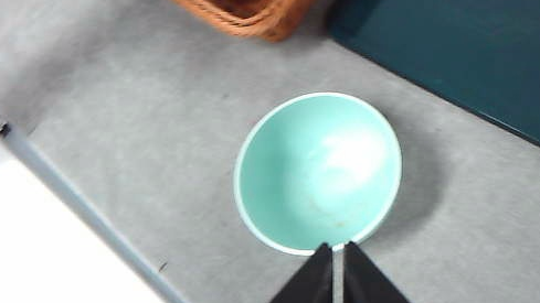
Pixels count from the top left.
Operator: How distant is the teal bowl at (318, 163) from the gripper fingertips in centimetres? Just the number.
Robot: 28.3
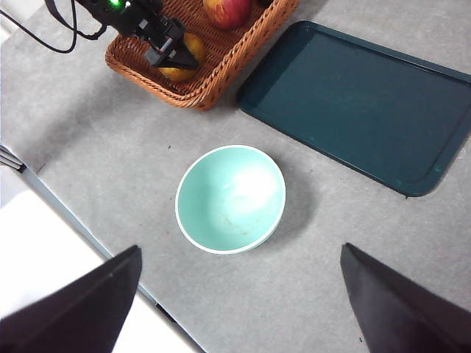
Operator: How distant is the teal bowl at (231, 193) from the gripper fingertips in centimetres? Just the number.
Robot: 28.4
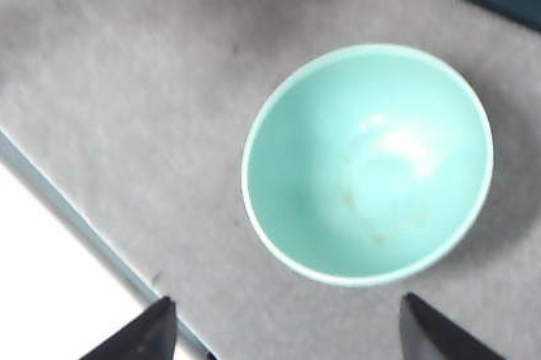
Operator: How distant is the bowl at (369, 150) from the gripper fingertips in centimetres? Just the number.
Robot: 22.1
